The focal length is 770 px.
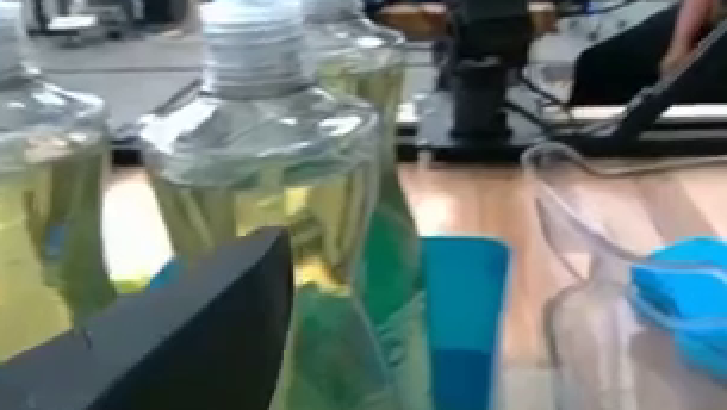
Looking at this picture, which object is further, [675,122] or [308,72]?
[675,122]

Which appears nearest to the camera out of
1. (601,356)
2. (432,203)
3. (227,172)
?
(227,172)

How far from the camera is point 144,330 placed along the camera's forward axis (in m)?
0.077

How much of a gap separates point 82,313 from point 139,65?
539.6 cm

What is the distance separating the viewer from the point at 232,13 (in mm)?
197

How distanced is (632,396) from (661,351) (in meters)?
0.050

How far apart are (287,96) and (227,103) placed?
0.048ft

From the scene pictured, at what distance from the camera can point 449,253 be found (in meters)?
0.449

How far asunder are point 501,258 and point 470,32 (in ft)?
1.083

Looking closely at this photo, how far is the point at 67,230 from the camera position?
23.6 cm

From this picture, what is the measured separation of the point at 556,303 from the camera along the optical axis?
1.639ft

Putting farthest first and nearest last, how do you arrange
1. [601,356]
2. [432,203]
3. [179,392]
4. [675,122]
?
[675,122] → [432,203] → [601,356] → [179,392]

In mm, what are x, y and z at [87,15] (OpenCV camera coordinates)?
(-2046, -1433, 6032)

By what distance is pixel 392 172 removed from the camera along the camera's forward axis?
13.35 inches

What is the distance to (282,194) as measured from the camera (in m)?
0.196

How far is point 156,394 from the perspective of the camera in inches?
2.86

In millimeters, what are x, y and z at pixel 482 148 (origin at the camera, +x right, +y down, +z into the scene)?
(118, -55, 751)

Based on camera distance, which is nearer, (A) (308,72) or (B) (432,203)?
(A) (308,72)

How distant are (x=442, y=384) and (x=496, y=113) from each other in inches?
15.17

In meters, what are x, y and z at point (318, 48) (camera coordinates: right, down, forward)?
(-0.017, -0.061, 0.305)

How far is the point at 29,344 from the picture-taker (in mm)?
241

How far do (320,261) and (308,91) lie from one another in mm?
45

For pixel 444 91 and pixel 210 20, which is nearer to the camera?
pixel 210 20
